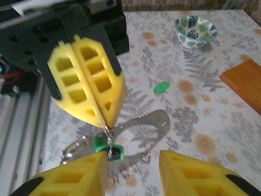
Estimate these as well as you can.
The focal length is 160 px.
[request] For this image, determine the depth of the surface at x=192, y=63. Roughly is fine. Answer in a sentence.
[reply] From the lens, the surface at x=192, y=63 is about 0.45 m away.
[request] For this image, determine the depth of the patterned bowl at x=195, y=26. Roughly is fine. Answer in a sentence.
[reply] From the lens, the patterned bowl at x=195, y=26 is about 0.50 m away.
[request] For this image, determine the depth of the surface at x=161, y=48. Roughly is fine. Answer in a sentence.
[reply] From the lens, the surface at x=161, y=48 is about 0.48 m away.
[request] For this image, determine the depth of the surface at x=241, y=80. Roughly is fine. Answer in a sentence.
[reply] From the lens, the surface at x=241, y=80 is about 0.40 m away.
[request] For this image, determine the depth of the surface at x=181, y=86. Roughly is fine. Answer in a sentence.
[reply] From the lens, the surface at x=181, y=86 is about 0.40 m away.
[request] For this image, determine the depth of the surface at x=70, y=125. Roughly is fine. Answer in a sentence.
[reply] From the lens, the surface at x=70, y=125 is about 0.32 m away.
